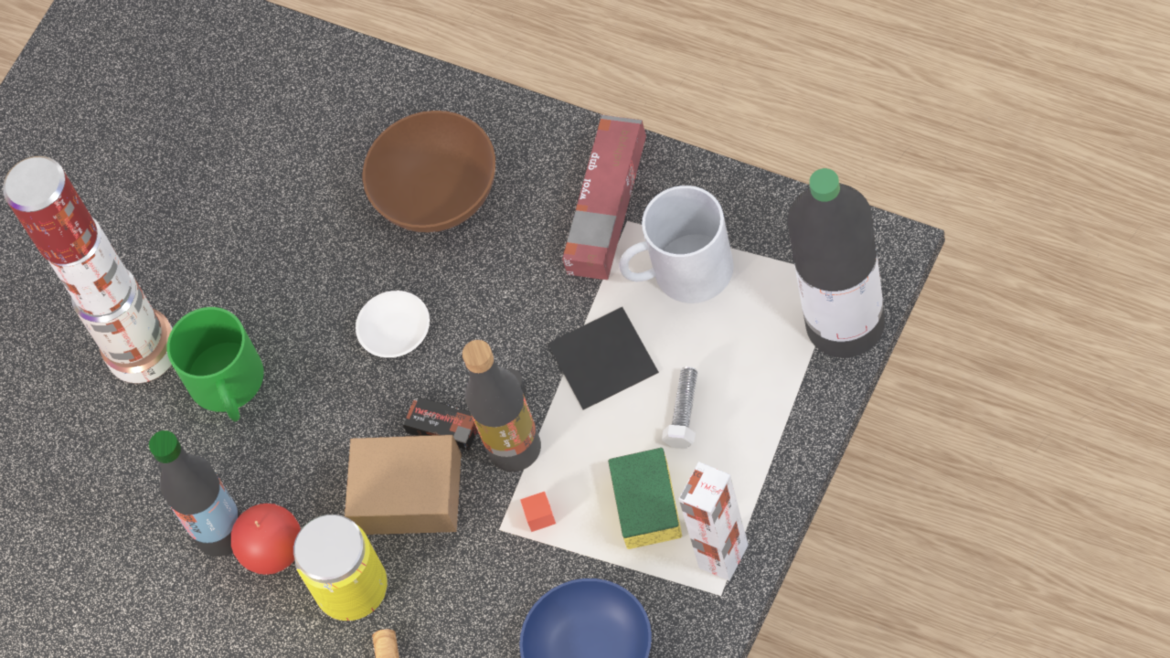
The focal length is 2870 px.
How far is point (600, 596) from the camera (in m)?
3.055
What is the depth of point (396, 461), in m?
3.129
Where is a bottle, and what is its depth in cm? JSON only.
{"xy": [195, 494], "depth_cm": 303.7}
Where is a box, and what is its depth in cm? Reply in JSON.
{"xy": [441, 421], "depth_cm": 317.8}
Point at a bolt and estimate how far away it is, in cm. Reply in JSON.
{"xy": [682, 411], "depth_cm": 313.4}
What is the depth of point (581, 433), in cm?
316.8
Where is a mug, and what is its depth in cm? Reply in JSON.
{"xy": [684, 245], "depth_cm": 325.3}
